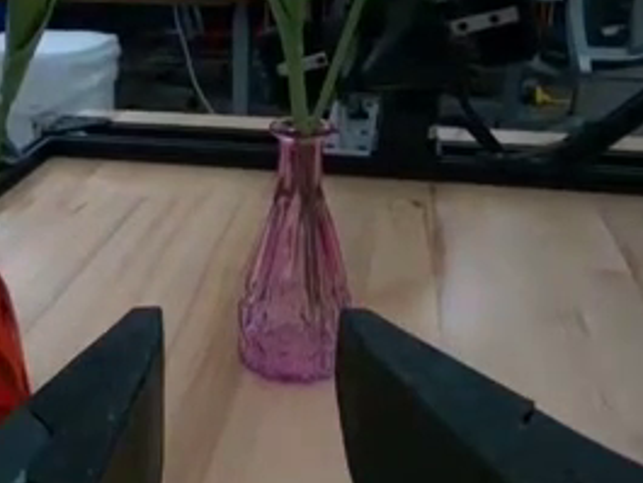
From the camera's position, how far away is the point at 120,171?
30.02 inches

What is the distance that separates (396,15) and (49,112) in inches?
88.56

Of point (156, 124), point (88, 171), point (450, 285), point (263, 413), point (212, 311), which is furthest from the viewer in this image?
point (156, 124)

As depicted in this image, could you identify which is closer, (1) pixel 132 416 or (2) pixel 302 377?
(1) pixel 132 416

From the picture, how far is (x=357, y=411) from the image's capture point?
0.325ft

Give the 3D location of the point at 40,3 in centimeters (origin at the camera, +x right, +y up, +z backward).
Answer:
(-11.7, 9.9, -31.0)

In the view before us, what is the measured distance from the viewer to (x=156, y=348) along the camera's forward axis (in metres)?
0.091

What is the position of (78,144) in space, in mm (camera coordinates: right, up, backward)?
(-257, 102, -799)

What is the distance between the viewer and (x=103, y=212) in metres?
0.672

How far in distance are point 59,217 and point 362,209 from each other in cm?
26.5

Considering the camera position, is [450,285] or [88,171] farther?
[88,171]

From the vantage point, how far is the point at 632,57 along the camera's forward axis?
9.803 ft

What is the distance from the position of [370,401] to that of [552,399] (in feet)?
1.292

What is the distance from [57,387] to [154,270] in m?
0.509

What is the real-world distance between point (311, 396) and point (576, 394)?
148 millimetres

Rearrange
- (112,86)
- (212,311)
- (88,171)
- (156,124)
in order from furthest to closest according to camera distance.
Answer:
(112,86) → (156,124) → (88,171) → (212,311)

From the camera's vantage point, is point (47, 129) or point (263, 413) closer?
point (263, 413)

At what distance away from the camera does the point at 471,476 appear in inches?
2.82

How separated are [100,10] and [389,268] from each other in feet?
9.367

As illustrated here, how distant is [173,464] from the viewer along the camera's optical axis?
0.388 m

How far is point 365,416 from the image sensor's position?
96mm

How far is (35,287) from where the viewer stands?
0.542 meters

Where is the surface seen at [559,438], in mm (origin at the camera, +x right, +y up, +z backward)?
(20, -17, -74)
